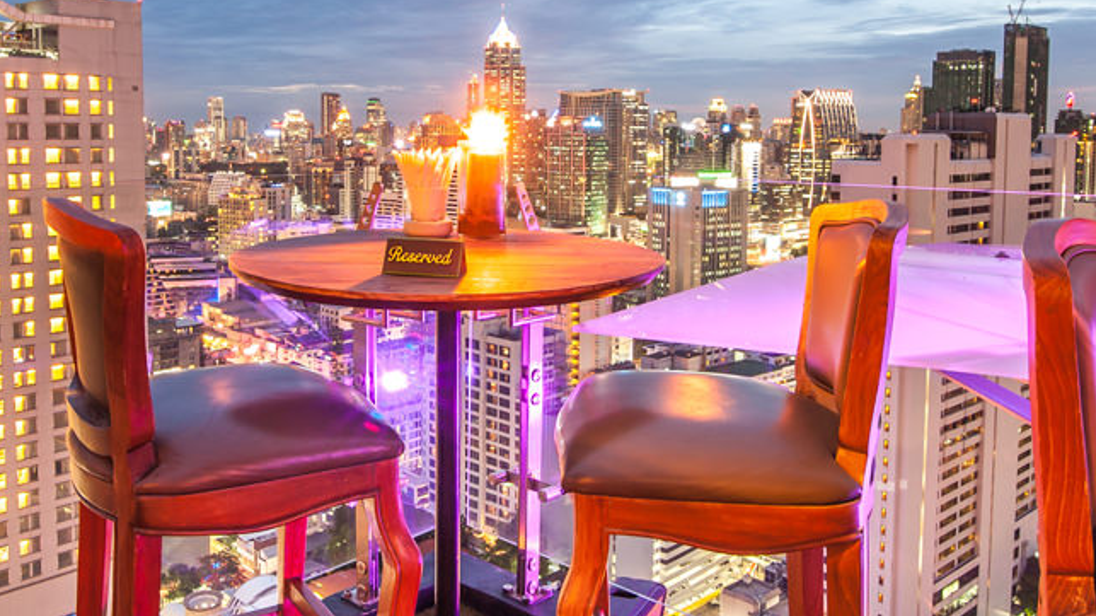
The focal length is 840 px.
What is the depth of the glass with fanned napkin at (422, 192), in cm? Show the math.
Opposite edges: (426, 147), (426, 237)
True size ≈ 19.7 cm
Apparent size = 237 − 147 = 90 px
Depth = focal length × true size ÷ apparent size = 840 × 19.7 ÷ 90 = 183.9 cm
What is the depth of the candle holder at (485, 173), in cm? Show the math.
Opposite edges: (484, 109), (482, 238)
True size ≈ 30.8 cm
Apparent size = √((484 − 482)² + (238 − 109)²) = 129 px
Depth = focal length × true size ÷ apparent size = 840 × 30.8 ÷ 129 = 200.6 cm
